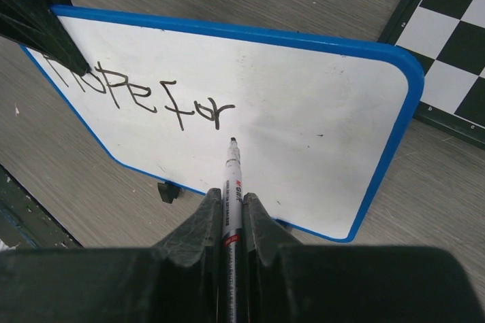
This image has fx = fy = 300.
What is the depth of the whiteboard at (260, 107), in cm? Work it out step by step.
Actual size ≈ 23.1 cm
Edges: (74, 41), (393, 154)
Size in the image = √((393 - 74)² + (154 - 41)²) = 338 px
Depth = focal length × actual size / size in the image = 300 × 23.1 / 338 = 20.5 cm
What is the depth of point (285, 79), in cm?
16.5
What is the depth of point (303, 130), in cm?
19.1
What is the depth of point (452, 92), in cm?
24.9
